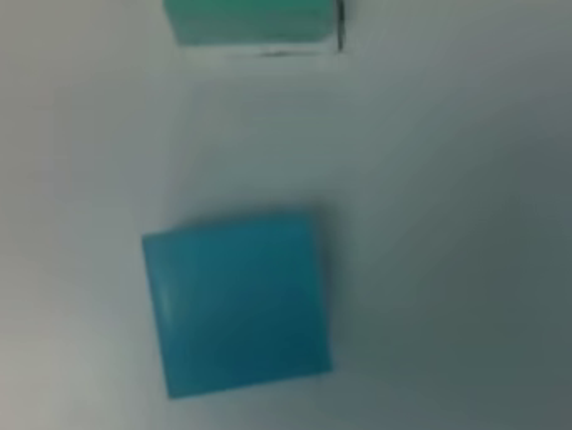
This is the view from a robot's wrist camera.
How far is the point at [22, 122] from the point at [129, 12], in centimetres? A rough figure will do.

4 cm

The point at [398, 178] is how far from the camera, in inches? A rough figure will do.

11 in

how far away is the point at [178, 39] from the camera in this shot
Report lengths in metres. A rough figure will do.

0.28 m

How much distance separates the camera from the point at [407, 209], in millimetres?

287 mm

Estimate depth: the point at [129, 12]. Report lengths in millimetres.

290 mm

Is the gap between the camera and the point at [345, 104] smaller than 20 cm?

no

